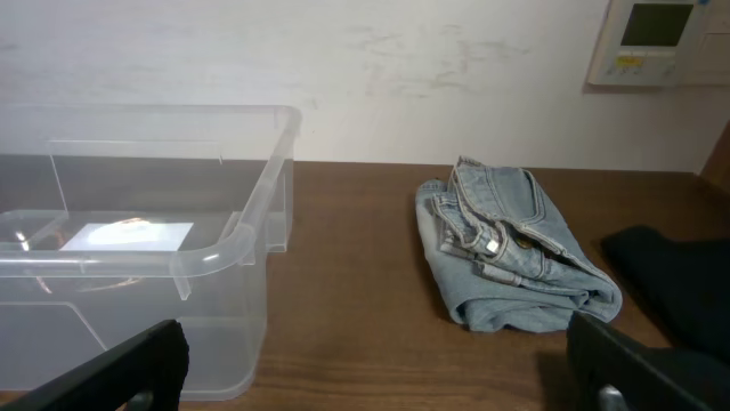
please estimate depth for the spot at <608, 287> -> 30.8 cm
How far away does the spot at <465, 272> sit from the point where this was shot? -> 33.0 cm
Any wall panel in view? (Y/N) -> Y
